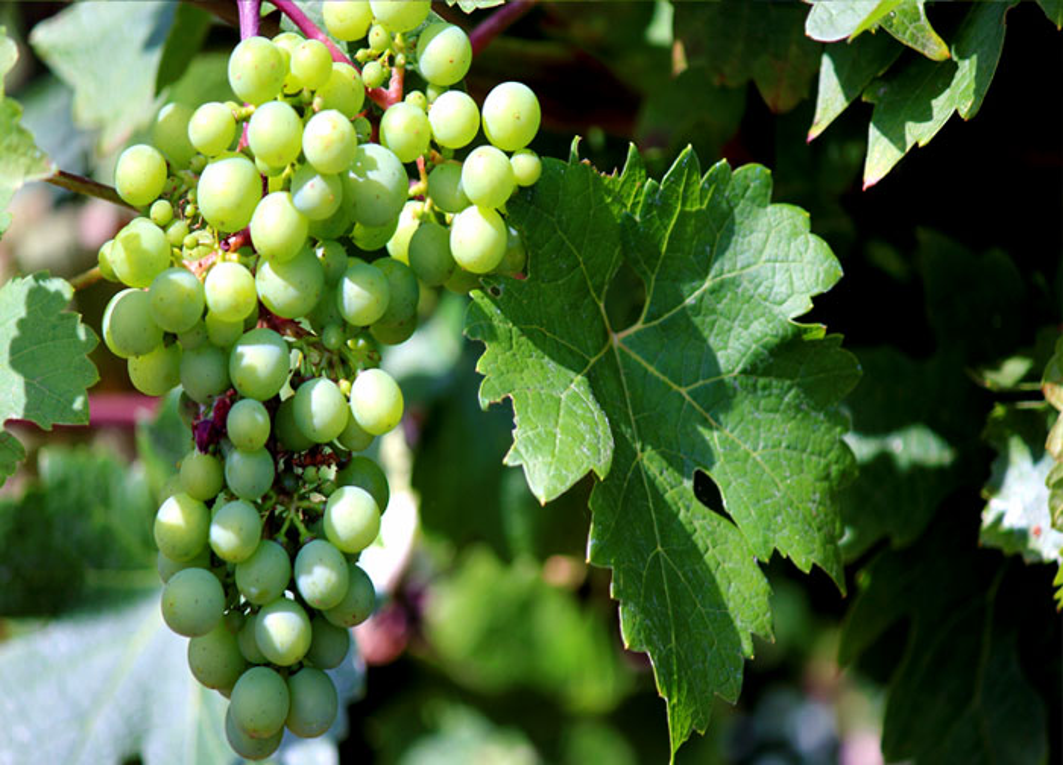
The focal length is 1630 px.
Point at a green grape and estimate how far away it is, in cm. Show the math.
Location: (375, 185)
Edge pixels: (375, 144), (377, 225)
Size in the image = √((377 − 375)² + (225 − 144)²) = 81 px
Real size ≈ 1.5 cm
Distance from the camera = focal length × real size ÷ size in the image = 1630 × 1.5 ÷ 81 = 30.2 cm
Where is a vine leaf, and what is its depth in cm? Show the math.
Location: (676, 399)
Edge pixels: (630, 154), (735, 695)
Size in the image = √((735 − 630)² + (695 − 154)²) = 551 px
Real size ≈ 11.9 cm
Distance from the camera = focal length × real size ÷ size in the image = 1630 × 11.9 ÷ 551 = 35.2 cm
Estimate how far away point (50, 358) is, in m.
0.33
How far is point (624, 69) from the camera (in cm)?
46.7
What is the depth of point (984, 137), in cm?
44.7
